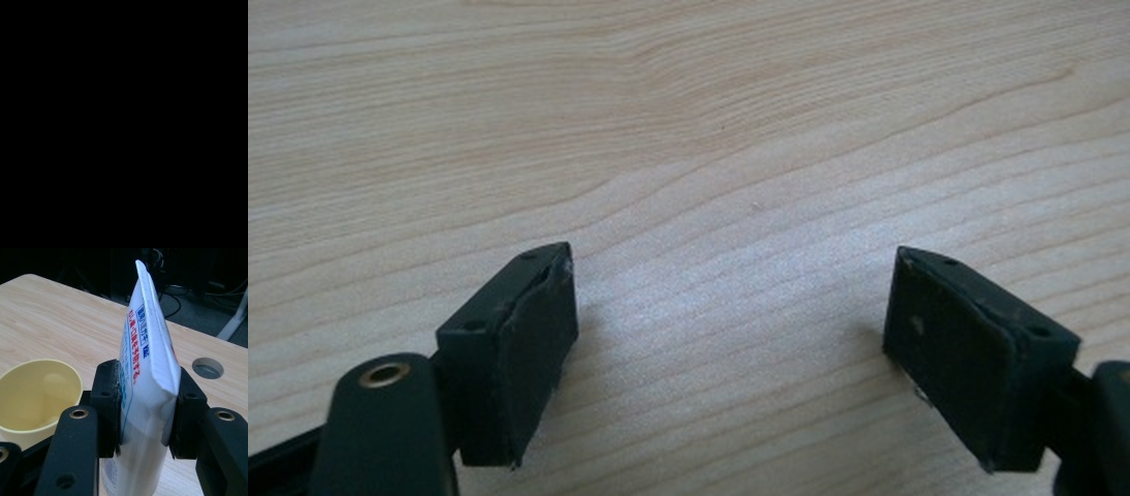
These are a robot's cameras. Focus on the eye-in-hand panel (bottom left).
- camera range to the spot at pixel column 246, row 341 (millimetres): 1419
- more distant of the spot at pixel column 36, row 347 / the spot at pixel column 193, row 419: spot at pixel column 36, row 347
- real distance the white tube located at column 148, row 367 to the spot at pixel column 176, row 317 (millimetres): 1615
- the white tube located at column 148, row 367 depth from viewpoint (millimetres): 72
- estimated depth of the spot at pixel column 151, row 398 (millimetres): 70
- viewer distance to the spot at pixel column 176, row 317 (millimetres): 1598
- the spot at pixel column 211, row 272 range from camera (millimetres): 1349
